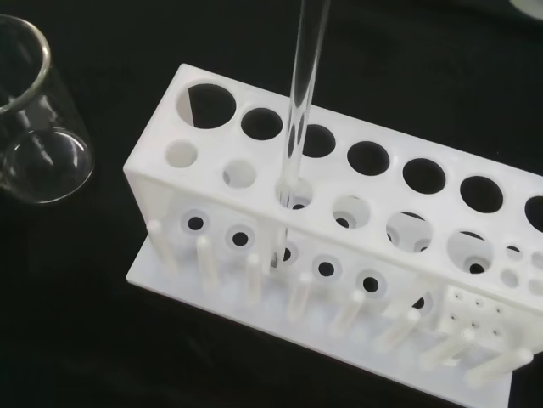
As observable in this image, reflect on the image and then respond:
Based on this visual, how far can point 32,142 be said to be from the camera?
28.4cm

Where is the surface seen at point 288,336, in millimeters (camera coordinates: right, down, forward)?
(8, 76, 300)

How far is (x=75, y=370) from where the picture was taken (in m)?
0.289

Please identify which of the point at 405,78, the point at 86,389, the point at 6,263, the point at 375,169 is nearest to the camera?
the point at 86,389

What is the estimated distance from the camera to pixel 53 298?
0.306 m

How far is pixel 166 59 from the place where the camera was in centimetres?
39.0

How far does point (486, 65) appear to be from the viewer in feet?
1.334

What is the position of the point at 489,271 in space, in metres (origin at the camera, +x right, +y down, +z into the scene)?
(0.097, 0.030, 0.236)

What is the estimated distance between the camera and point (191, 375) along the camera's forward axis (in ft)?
0.955

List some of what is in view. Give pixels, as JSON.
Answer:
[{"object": "thin clear glass rod", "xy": [299, 110]}, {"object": "clear glass beaker", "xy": [33, 128]}]

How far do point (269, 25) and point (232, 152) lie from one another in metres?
0.195

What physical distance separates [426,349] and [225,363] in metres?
0.115

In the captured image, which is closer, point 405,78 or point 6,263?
point 6,263

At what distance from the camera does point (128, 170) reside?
24.9 cm

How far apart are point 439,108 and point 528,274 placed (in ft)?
0.595

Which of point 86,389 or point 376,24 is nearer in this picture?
point 86,389

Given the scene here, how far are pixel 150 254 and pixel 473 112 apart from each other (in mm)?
253

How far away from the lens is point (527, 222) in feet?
0.814
